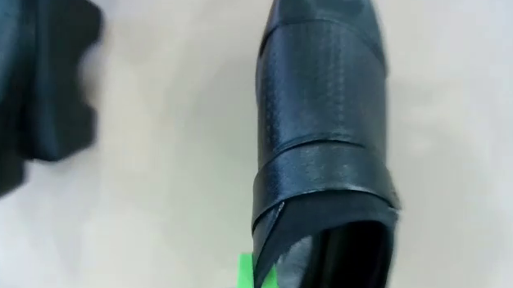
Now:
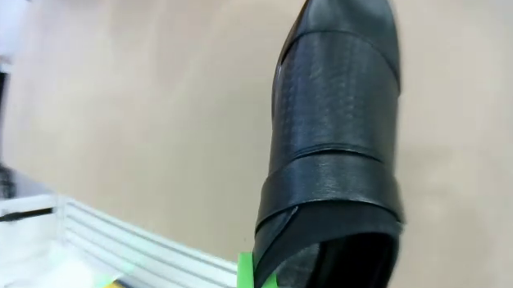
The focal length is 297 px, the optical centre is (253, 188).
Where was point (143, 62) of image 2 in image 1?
[52, 256]
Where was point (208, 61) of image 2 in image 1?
[93, 269]
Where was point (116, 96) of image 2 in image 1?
[45, 276]
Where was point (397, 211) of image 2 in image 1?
on the gripper
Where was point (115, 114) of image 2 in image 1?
out of view
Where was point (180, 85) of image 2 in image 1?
[82, 282]
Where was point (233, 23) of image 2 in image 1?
[99, 240]
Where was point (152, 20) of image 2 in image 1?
[47, 221]
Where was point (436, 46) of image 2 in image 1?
hidden
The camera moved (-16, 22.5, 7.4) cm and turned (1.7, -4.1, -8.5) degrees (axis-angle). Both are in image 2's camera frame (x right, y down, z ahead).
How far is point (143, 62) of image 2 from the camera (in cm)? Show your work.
In image 1: (52, 256)
Lens distortion: too large to triangulate
Depth by eye ≈ 32.2 cm
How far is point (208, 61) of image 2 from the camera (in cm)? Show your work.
In image 1: (93, 269)
Lens distortion: too large to triangulate
Depth by eye ≈ 29.4 cm
